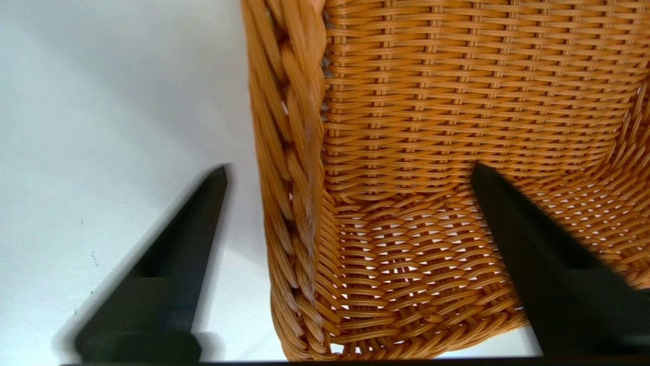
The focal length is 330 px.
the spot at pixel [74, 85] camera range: 0.13 m
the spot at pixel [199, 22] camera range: 0.14 m
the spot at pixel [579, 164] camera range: 0.23 m
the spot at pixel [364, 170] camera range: 0.19 m
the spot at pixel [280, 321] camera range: 0.11 m
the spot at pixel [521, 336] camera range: 0.37 m
